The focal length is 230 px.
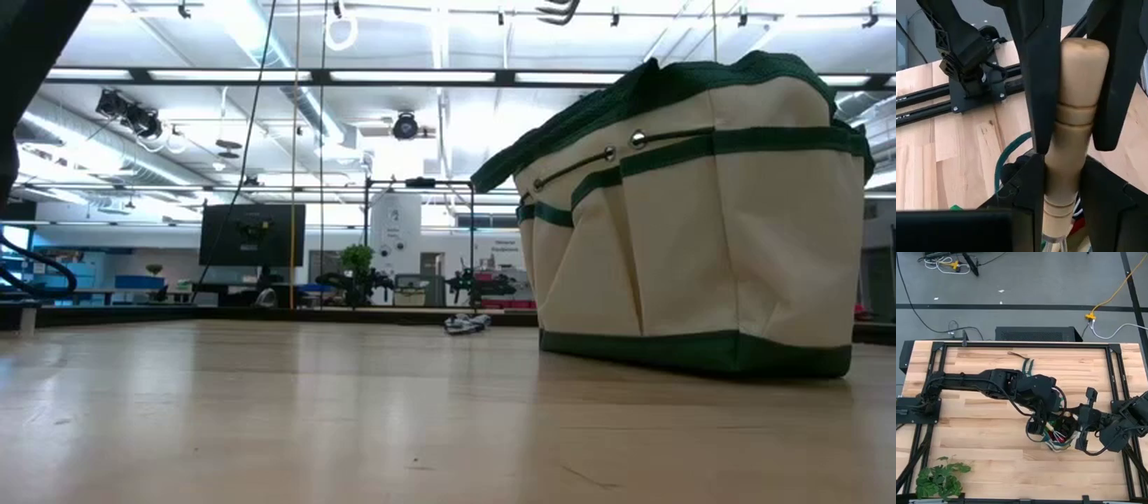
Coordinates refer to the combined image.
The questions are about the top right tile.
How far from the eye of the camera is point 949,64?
16.88 inches

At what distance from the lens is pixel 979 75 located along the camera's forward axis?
0.484 meters

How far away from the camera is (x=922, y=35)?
2.168 meters

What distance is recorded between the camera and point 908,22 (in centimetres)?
230.5

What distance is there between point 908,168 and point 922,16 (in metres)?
2.313

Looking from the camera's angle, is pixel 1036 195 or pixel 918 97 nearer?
pixel 1036 195

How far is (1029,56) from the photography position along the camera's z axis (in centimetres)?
7.1

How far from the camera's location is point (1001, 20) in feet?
6.739

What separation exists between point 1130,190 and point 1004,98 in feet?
1.509

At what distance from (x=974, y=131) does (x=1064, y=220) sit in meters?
0.419

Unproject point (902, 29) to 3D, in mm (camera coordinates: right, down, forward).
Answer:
(-1030, -835, 2051)

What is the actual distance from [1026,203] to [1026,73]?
0.134ft

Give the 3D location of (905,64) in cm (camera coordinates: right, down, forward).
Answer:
(-95.0, -50.8, 193.8)

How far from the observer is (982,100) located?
51.6cm

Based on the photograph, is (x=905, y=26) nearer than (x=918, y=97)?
No

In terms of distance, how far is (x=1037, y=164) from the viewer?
9.3cm

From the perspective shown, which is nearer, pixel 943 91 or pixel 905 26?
pixel 943 91
